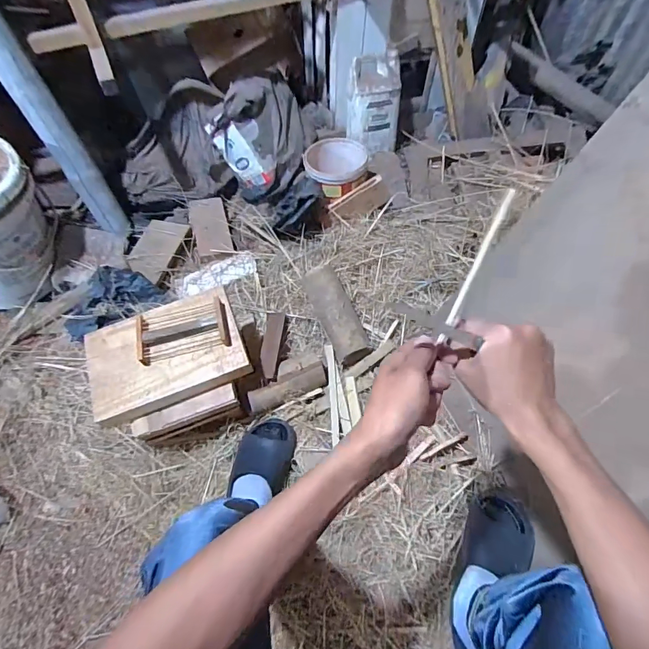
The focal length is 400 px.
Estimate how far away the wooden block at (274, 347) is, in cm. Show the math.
Opposite edges: (278, 312), (265, 381)
Physical size ≈ 16.0 cm
Size in the image = √((278 − 265)² + (381 − 312)²) = 70 px
Depth = focal length × physical size / size in the image = 400 × 16.0 / 70 = 91.4 cm
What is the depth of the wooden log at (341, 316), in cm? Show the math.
Opposite edges: (312, 269), (358, 361)
Physical size ≈ 24.7 cm
Size in the image = √((358 − 312)² + (361 − 269)²) = 103 px
Depth = focal length × physical size / size in the image = 400 × 24.7 / 103 = 95.9 cm
